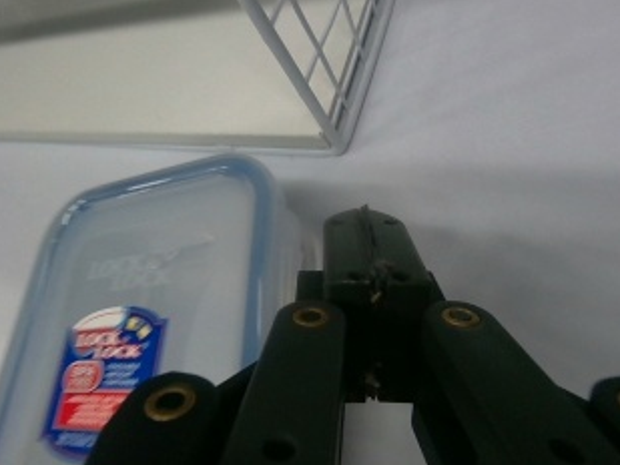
Query: Find the distance between the spot at (159, 359) and the camera.
Result: It's about 4.4 inches away.
Query: Pick the farther one: the spot at (245, 251) or the spot at (484, 103).
Result: the spot at (484, 103)
Query: The spot at (564, 379) is how far from the camera?
Result: Approximately 4.6 inches.
Query: what depth is the spot at (197, 295) at
Result: Estimated at 4.6 inches.
Query: Which object has the greater depth, the spot at (113, 135) or the spot at (316, 241)?
Result: Probably the spot at (113, 135).
